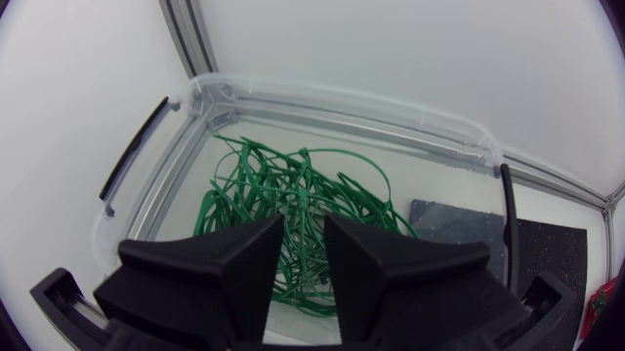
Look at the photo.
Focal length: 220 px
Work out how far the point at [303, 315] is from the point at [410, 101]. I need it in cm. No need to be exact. 33
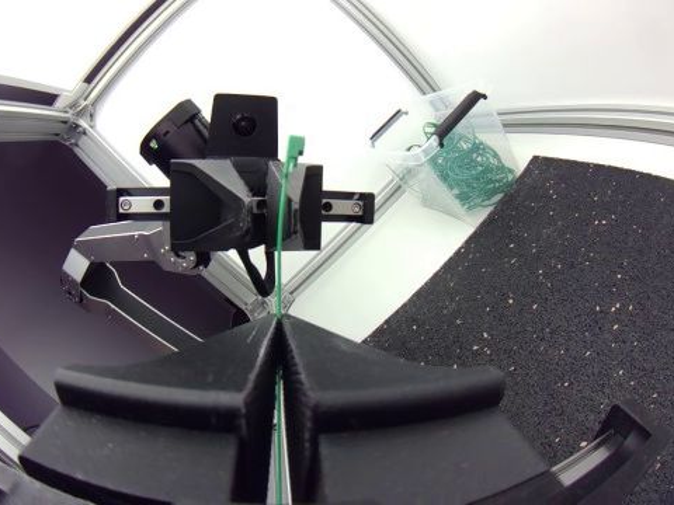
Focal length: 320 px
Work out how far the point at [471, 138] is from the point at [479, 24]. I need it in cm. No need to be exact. 25
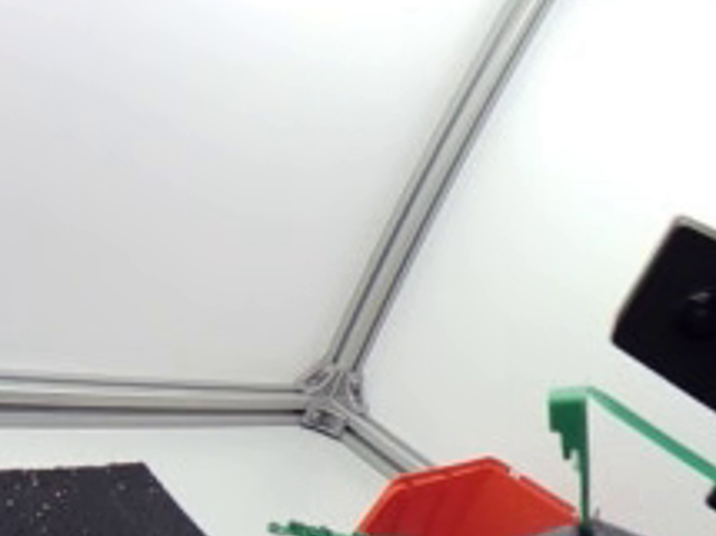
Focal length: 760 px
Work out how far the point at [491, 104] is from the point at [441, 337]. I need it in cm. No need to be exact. 31
